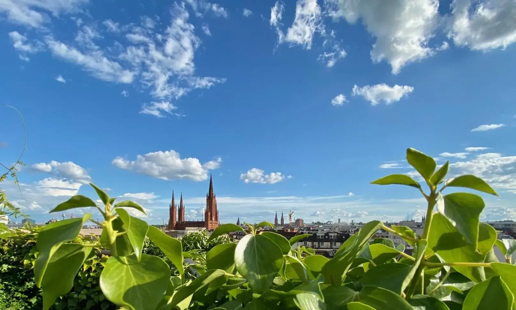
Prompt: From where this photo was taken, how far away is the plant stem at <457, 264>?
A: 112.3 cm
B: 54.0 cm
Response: B: 54.0 cm

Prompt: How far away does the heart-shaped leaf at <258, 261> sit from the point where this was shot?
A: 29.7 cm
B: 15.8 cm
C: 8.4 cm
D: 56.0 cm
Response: D: 56.0 cm

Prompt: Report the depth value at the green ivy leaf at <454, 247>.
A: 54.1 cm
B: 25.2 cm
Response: A: 54.1 cm

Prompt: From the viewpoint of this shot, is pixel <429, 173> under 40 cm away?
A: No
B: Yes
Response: A: No

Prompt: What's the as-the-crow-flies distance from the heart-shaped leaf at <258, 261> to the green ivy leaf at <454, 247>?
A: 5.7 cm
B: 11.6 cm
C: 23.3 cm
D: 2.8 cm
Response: C: 23.3 cm

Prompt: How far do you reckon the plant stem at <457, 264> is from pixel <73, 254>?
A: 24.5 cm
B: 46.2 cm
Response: B: 46.2 cm

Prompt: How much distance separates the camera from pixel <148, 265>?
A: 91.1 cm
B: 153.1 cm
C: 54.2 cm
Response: C: 54.2 cm

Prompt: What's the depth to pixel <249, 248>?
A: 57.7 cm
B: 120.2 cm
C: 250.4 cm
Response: A: 57.7 cm

